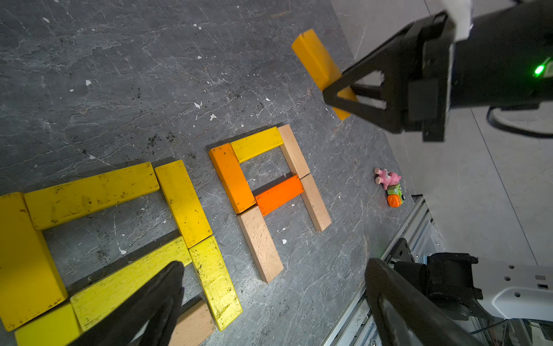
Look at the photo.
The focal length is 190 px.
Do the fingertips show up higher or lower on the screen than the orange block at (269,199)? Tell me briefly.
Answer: The fingertips are lower in the photo.
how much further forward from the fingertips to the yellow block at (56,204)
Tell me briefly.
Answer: About 6.9 centimetres.
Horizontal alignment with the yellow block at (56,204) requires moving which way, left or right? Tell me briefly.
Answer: left
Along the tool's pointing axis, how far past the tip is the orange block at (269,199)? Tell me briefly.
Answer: Around 16.7 centimetres to go.
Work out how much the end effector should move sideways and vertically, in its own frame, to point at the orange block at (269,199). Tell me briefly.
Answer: Go 0.8 centimetres left and 8.0 centimetres down.
